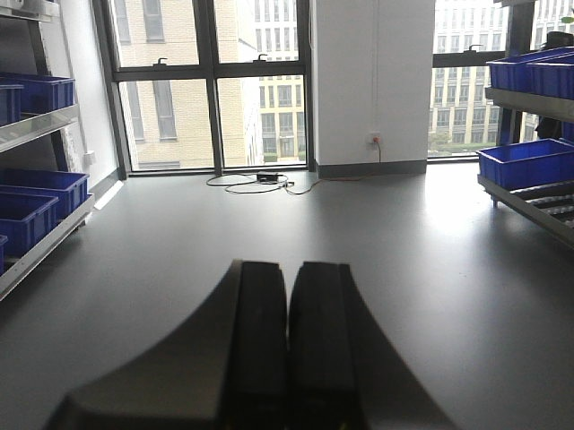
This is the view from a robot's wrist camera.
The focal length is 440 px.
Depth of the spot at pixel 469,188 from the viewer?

3.04 metres

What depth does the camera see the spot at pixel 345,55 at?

3.20 metres

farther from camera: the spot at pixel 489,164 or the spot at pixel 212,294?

the spot at pixel 489,164

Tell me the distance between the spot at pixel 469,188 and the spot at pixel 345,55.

1.27 metres

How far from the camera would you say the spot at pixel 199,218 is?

2.75 metres

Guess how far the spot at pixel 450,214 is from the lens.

2.60 metres

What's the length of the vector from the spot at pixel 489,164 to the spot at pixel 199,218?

1.71 metres

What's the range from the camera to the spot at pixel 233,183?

3.41 metres

